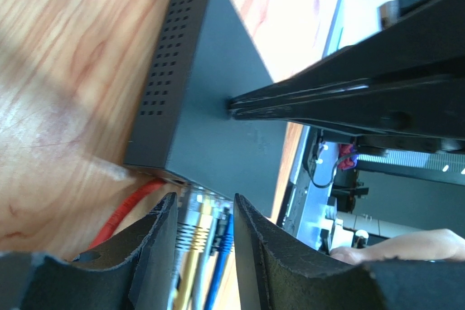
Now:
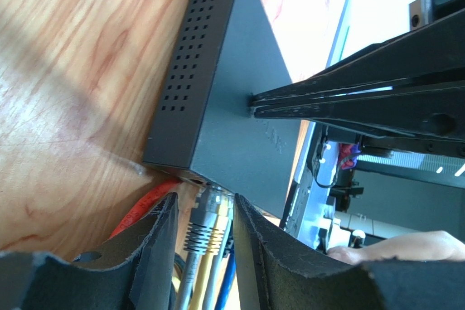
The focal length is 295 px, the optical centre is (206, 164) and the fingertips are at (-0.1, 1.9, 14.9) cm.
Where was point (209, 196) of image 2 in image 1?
[191, 196]
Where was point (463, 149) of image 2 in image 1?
[428, 144]
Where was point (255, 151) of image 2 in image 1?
[236, 151]
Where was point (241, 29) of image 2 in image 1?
[215, 37]
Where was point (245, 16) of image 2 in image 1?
[219, 25]
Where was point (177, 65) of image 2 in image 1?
[155, 72]
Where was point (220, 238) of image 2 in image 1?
[205, 236]
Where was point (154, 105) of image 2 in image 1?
[135, 109]
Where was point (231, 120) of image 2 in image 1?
[209, 122]
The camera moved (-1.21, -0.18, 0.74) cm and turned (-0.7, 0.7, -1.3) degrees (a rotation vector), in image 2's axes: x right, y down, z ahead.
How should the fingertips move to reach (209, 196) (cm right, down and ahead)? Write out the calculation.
Same point in image 1: (191, 196)
Lens distortion: small
Corrected for the turn = (191, 196) rotated by (0.7, -0.7, 1.3) degrees = (187, 192)
Shift in x = 187 − 209 = -22 px
Pixels from centre = 187 − 206 = -19 px
Depth = (focal length × move right − pixels from centre × move ahead) / shift = (295 × (-1.21) − (-19) × 0.74) / (-22) = (-356.95 − (-14.06)) / (-22) = -342.89 / (-22) = 15.6 cm
Right of the camera = (x − centre x) × depth / focal length = (209 − 206) × 15.6 / 295 = 0.2 cm
Down from the camera = (y − centre y) × depth / focal length = (196 − 164) × 15.6 / 295 = 1.7 cm
From the fingertips = (right, down, depth) − fingertips = (0.2, 1.7, 15.6) − (-0.1, 1.9, 14.9) = (0.3, -0.2, 0.7) cm
Between the fingers? maybe
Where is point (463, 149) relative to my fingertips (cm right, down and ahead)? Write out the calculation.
Same point in image 1: (428, 144)
Lens distortion: small
Corrected for the turn = (428, 144) rotated by (0.7, -0.7, 1.3) degrees = (423, 146)
Shift in x = 423 − 463 = -40 px
Pixels from centre = 423 − 206 = 217 px
Depth = (focal length × move right − pixels from centre × move ahead) / shift = (295 × (-1.21) − 217 × 0.74) / (-40) = (-356.95 − 160.58) / (-40) = -517.53 / (-40) = 12.9 cm
Right of the camera ≈ 11.4 cm
Down from the camera ≈ -0.7 cm
From the fingertips = (right, down, depth) − fingertips = (11.4, -0.7, 12.9) − (-0.1, 1.9, 14.9) = (11.5, -2.6, -2.0) cm
Between the fingers? no
